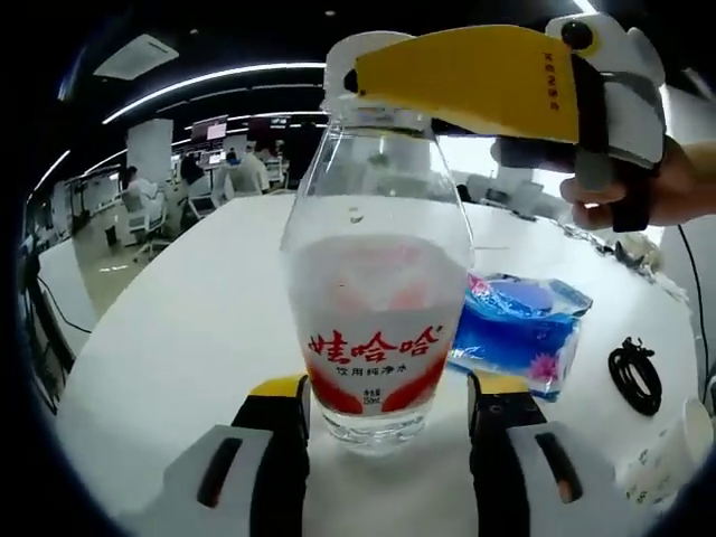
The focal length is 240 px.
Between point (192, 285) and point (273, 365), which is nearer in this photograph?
point (273, 365)

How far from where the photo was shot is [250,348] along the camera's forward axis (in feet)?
0.569

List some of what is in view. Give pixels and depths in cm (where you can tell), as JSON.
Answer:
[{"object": "coiled black cable", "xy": [633, 375]}, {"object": "clear water bottle", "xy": [376, 302]}, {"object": "blue tissue packet", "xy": [519, 324], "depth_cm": 17.8}, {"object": "paper cup", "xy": [671, 453]}, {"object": "white table", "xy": [191, 337], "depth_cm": 16.6}]

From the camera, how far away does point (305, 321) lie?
0.214 feet

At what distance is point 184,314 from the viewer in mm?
189

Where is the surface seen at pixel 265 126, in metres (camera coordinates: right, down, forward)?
(-1.495, -1.917, 2.336)

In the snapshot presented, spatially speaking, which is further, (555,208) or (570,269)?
(555,208)

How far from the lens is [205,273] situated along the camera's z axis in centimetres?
27.0

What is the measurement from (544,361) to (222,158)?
11.848 ft

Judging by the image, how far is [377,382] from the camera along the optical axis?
7.2 centimetres

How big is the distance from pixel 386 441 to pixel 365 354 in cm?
6.9

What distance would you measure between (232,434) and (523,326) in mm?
212

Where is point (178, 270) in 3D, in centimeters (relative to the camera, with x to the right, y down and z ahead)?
(-31.5, -0.9, 26.6)

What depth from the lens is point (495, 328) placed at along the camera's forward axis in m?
0.184

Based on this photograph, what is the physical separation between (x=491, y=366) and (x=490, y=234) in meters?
0.493

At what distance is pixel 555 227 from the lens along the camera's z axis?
975mm

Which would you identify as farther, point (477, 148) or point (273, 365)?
point (477, 148)

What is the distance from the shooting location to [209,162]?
90.09 inches
